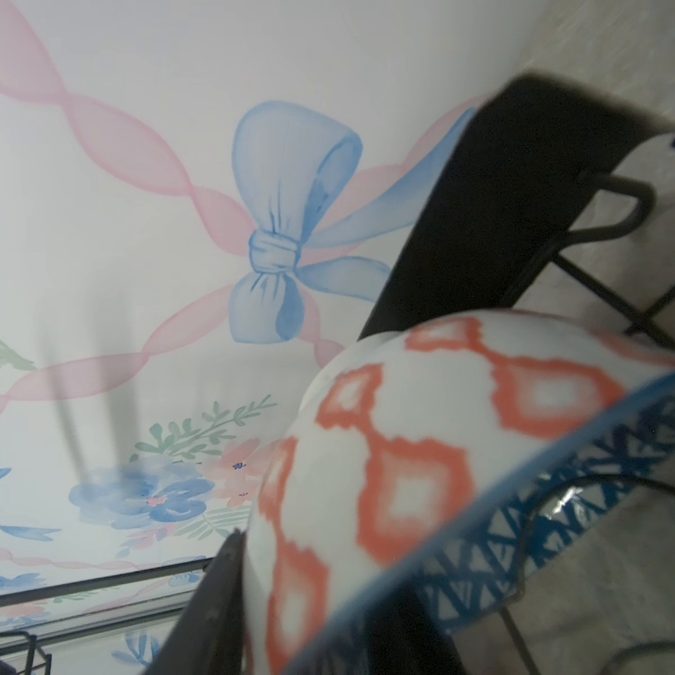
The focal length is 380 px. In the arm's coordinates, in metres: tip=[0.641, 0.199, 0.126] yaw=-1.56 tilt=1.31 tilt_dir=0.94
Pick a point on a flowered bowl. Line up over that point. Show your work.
Flowered bowl: at (477, 399)
Where the gripper would land: (572, 514)
Gap right in the image ≈ 0.048 m, after correcting for the viewing angle (in raw pixels, the point is left of the landing spot)
Gap up in the image ≈ 0.035 m
Image right, in the arm's axes = (cos(yaw), sin(yaw)) = (cos(-1.56), sin(-1.56)) = (0.011, -1.000)
Image up, in the arm's axes = (-sin(yaw), cos(yaw)) = (1.000, 0.011)
Move = gap right * image right + gap up * image up = 0.048 * (0.011, -1.000) + 0.035 * (1.000, 0.011) = (0.036, -0.048) m
New position = tip + move = (0.641, 0.199) + (0.036, -0.048) = (0.677, 0.151) m
Distance to move = sqrt(0.036^2 + (-0.048)^2) = 0.060 m
Lined up already (within 0.02 m)? 0.060 >= 0.02, so no
